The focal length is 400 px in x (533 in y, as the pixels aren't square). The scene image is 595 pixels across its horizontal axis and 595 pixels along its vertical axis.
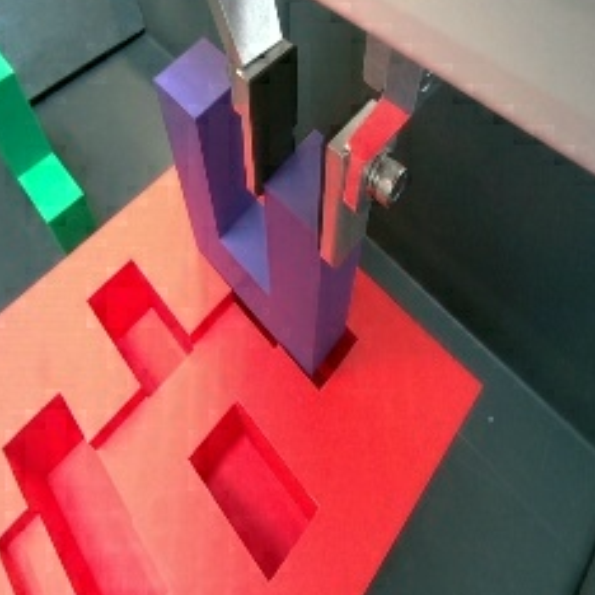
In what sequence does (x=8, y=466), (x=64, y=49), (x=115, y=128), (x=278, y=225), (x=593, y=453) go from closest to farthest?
(x=278, y=225), (x=8, y=466), (x=593, y=453), (x=115, y=128), (x=64, y=49)

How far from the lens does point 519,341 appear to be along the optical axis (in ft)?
0.89

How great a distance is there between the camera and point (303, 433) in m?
0.21

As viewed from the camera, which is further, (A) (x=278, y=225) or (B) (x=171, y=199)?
(B) (x=171, y=199)

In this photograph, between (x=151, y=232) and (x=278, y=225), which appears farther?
(x=151, y=232)

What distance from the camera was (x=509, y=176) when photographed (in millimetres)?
240

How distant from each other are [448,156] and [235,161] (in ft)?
0.46

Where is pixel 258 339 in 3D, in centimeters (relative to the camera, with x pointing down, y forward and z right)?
(1.9, 24.1, -2.4)

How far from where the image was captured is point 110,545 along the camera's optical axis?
0.23 meters

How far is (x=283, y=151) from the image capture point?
16.2 centimetres

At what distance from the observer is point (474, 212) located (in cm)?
26.3

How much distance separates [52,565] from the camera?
0.19 m

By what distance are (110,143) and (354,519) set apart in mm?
338

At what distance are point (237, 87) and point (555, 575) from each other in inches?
10.22

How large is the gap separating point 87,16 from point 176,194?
0.27 m

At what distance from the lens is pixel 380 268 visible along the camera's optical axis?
0.32 metres

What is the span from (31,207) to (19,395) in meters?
0.18

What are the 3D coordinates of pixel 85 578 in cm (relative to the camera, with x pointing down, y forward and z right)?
(11.3, 20.8, -11.3)

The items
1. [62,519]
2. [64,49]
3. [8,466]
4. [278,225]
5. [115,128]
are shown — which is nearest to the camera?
[278,225]

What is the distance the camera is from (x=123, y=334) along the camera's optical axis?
0.909 ft

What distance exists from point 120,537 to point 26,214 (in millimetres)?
236

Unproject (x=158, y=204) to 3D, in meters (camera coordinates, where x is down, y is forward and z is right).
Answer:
(-0.049, 0.273, -0.097)

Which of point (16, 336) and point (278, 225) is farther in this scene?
point (16, 336)
